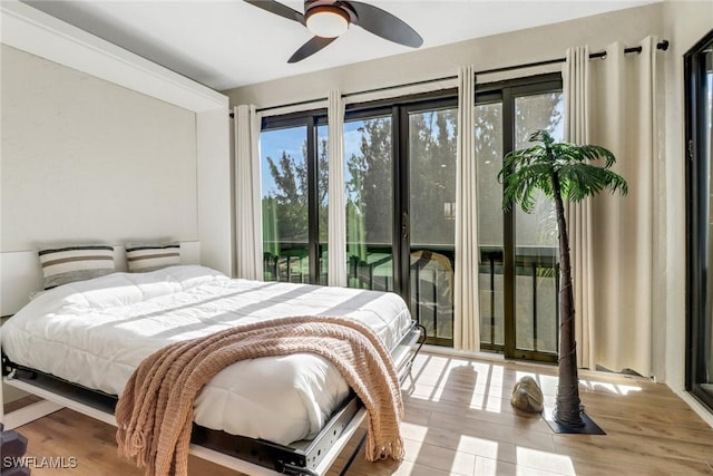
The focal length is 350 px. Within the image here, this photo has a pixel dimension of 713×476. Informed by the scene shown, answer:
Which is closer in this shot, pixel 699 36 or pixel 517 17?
pixel 699 36

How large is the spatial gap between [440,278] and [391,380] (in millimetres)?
1770

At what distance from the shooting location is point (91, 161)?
2.84 m

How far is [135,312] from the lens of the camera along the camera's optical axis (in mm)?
2135

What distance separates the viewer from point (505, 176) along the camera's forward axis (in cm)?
262

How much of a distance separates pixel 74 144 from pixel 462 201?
3134mm

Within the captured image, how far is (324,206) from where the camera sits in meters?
3.70

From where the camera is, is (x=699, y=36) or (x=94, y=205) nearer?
(x=699, y=36)

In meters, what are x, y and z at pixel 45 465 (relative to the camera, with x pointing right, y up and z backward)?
(-1.57, -1.15, -1.77)

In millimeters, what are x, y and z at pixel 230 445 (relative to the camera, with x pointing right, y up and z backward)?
(-473, -775, -1312)

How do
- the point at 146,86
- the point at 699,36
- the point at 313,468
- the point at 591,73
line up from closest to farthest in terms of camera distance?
1. the point at 313,468
2. the point at 699,36
3. the point at 591,73
4. the point at 146,86

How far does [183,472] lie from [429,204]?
2670mm

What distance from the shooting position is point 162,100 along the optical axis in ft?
11.3

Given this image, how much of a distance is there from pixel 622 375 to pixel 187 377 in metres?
3.01

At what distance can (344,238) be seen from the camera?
3453mm

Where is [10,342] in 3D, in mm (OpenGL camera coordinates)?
(-2012, -609, -2041)

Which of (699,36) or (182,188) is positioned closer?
(699,36)

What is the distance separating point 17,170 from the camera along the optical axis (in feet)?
7.87

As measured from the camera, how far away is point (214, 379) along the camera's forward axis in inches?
53.0

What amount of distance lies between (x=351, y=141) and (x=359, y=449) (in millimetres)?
2723

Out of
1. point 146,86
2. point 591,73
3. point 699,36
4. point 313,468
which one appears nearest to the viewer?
point 313,468

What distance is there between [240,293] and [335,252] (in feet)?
3.50

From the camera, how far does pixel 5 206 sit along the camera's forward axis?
233 centimetres
